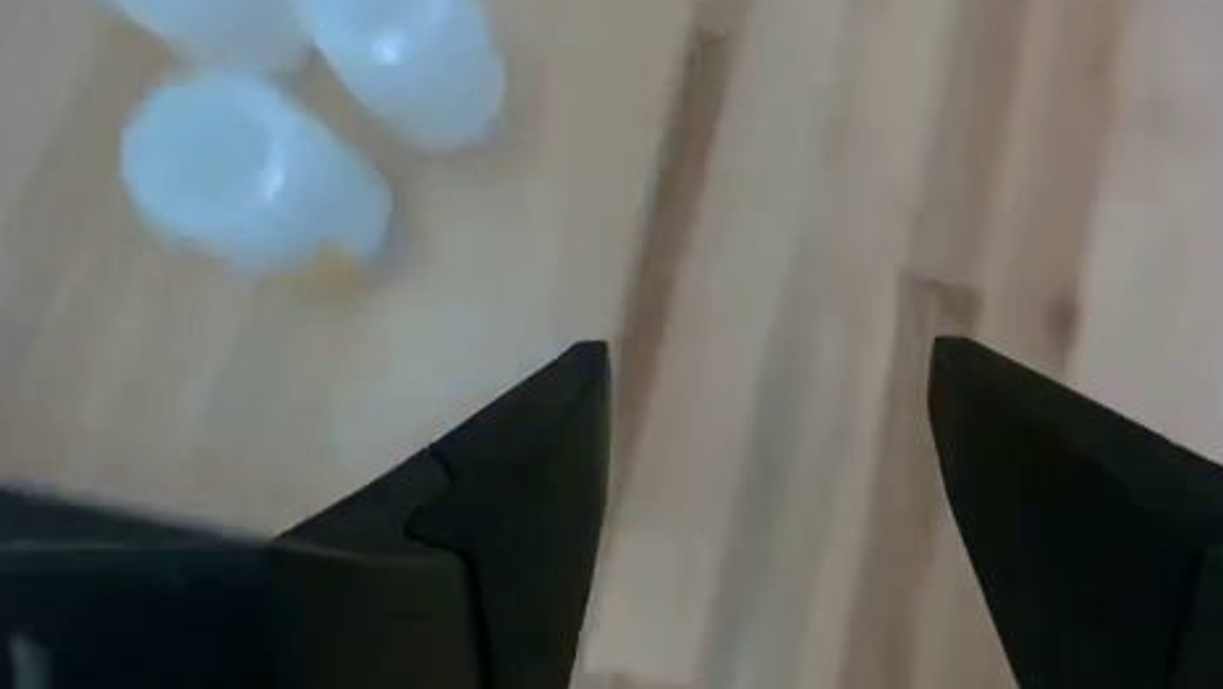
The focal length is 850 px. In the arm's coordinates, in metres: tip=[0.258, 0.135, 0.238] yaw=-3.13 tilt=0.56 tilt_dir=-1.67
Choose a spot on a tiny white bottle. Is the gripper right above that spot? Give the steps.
Tiny white bottle: pixel (250, 184)
Spot straight below the gripper: (677, 403)
Gap right in the image ≈ -0.111 m
Gap up in the image ≈ 0.050 m
Image right, in the arm's axes = (cos(yaw), sin(yaw)) = (cos(-3.13), sin(-3.13)) = (-1.000, -0.012)
Image up, in the arm's axes = (-sin(yaw), cos(yaw)) = (0.012, -1.000)
Move = gap right * image right + gap up * image up = -0.111 * (-1.000, -0.012) + 0.050 * (0.012, -1.000) = (0.112, -0.049) m
Target = tip + move = (0.258, 0.135) + (0.112, -0.049) = (0.370, 0.086) m
Distance to move = sqrt(0.112^2 + (-0.049)^2) = 0.122 m
Lined up (within 0.02 m)? 0.122 >= 0.02, so no
